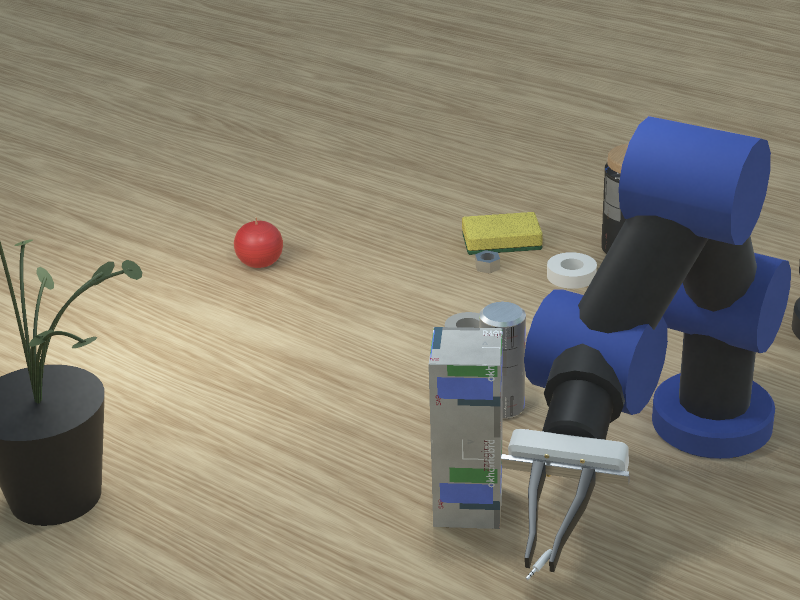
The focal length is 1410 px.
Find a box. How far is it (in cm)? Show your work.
Pixel: (466, 426)
Opposite edges: (464, 527), (466, 328)
Size in pixels = √((466 − 464)² + (527 − 328)²) = 199 px
Physical size ≈ 21.6 cm
Depth = focal length × physical size ÷ size in pixels = 1410 × 21.6 ÷ 199 = 153.0 cm
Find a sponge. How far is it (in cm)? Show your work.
Pixel: (502, 233)
Opposite edges: (463, 236), (540, 230)
Size in pixels = √((540 − 463)² + (236 − 230)²) = 77 px
Physical size ≈ 11.0 cm
Depth = focal length × physical size ÷ size in pixels = 1410 × 11.0 ÷ 77 = 201.4 cm
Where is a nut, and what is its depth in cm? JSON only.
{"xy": [487, 261], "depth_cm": 194.6}
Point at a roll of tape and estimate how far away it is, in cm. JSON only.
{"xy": [571, 270], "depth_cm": 191.2}
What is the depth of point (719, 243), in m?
1.384
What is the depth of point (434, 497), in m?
1.467
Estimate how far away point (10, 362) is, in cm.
179.6
